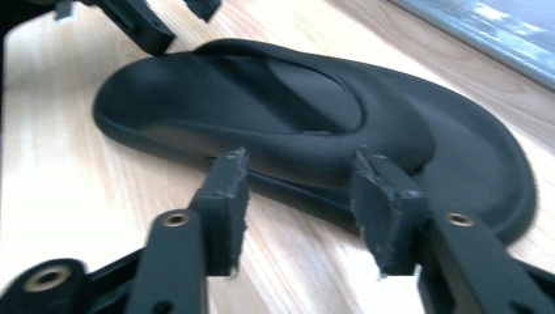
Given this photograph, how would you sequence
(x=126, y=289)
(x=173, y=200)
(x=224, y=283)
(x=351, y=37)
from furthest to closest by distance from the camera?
(x=351, y=37) > (x=173, y=200) > (x=224, y=283) > (x=126, y=289)

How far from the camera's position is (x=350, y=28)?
250 millimetres

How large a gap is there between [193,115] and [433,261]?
15.0 cm

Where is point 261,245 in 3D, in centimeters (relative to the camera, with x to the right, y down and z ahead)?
(-0.8, 4.9, 15.9)

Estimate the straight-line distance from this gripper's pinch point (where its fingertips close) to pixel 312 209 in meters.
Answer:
0.05

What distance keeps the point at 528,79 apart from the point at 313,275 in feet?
0.64

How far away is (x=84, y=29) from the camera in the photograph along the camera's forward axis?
32.5cm

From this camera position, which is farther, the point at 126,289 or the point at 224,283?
the point at 224,283

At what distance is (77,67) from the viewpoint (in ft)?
0.94

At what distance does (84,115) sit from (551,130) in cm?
33.9

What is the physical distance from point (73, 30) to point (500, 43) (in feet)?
1.39

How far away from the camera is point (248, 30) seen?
273 mm

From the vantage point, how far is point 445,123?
165mm

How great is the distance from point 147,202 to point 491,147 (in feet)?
0.68

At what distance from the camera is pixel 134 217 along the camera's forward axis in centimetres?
18.2

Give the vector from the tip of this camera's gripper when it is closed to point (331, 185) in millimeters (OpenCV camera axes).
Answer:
(13, 3, 1)

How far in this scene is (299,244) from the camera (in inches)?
6.15

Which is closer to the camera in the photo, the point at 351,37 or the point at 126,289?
the point at 126,289

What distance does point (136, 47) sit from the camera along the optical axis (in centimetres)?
28.7

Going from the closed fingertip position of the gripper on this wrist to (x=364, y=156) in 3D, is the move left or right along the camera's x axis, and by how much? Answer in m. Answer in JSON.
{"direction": "right", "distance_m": 0.021}

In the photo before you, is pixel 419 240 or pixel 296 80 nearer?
pixel 419 240

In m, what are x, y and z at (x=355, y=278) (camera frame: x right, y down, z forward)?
(0.040, 0.061, 0.142)

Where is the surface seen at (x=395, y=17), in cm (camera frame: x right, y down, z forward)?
(10.5, -12.3, 24.9)

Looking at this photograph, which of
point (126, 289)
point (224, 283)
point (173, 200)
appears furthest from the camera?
point (173, 200)

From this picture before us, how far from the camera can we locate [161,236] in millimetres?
65

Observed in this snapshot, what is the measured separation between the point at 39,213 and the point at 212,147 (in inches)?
5.69

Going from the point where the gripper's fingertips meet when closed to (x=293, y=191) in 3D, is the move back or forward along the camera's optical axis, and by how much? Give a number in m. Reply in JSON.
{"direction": "forward", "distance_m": 0.043}
